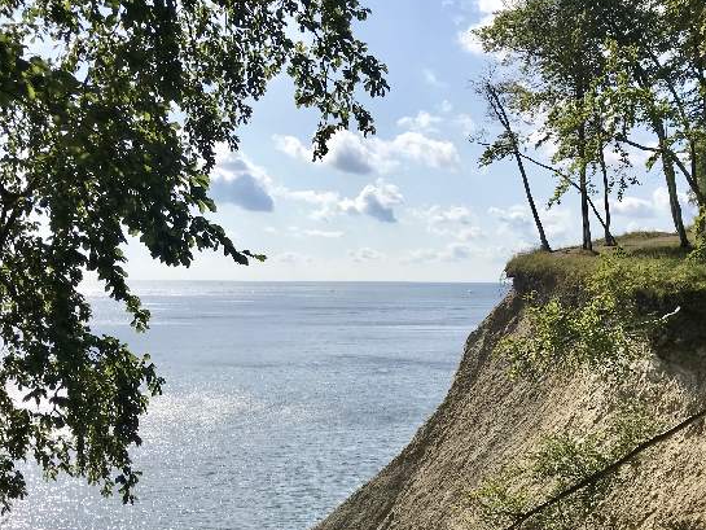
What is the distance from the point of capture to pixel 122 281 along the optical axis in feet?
24.4

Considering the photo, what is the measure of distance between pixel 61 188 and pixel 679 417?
17675 millimetres

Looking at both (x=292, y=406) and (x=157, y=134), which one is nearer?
(x=157, y=134)

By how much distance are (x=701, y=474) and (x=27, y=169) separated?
16.3 meters

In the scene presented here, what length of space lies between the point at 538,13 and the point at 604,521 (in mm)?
22636

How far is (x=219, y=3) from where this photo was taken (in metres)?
7.73

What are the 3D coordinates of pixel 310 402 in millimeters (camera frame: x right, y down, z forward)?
(-4900, 16102, 78315)

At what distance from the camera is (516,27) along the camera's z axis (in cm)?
3184

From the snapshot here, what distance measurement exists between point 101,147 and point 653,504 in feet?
54.0

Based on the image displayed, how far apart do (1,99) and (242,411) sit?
74834 mm

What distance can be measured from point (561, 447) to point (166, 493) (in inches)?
1787

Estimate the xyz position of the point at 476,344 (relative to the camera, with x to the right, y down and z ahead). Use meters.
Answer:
(6.97, 4.49, 37.52)

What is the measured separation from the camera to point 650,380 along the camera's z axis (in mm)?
20456

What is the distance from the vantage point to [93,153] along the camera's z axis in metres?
6.27

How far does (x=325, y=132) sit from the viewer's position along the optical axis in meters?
9.26

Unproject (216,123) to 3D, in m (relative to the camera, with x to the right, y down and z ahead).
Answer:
(-1.78, -1.84, 9.27)

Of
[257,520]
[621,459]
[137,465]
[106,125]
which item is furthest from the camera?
[137,465]

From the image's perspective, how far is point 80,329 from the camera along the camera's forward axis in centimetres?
753

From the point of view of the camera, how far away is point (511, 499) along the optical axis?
54.3ft

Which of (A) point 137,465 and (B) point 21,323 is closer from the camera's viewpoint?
(B) point 21,323

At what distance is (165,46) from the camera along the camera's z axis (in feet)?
23.7

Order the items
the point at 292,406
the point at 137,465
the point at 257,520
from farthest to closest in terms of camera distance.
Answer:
the point at 292,406
the point at 137,465
the point at 257,520

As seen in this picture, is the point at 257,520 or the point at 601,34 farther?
the point at 257,520
